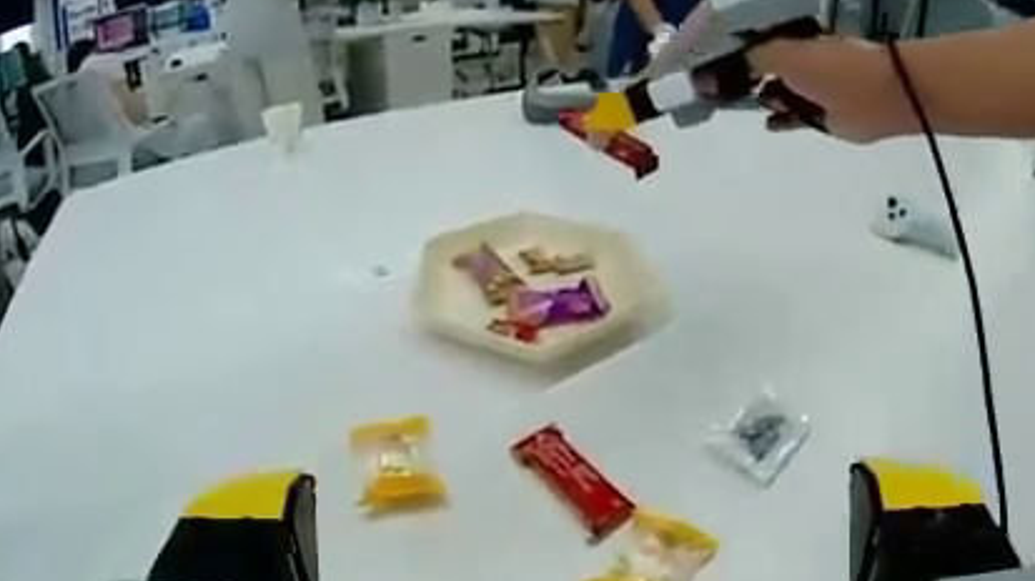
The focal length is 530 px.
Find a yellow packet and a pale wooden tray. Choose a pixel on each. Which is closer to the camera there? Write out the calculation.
Yellow packet: pixel (394, 464), depth ≈ 27.9 cm
Pale wooden tray: pixel (447, 326), depth ≈ 40.1 cm
Depths: 27.9 < 40.1
Closer to the camera: yellow packet
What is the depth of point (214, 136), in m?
1.99
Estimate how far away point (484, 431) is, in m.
0.33
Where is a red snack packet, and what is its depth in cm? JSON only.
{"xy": [612, 141], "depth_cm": 38.7}
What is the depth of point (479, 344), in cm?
39.3
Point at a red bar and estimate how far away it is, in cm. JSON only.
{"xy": [572, 482], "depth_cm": 28.5}
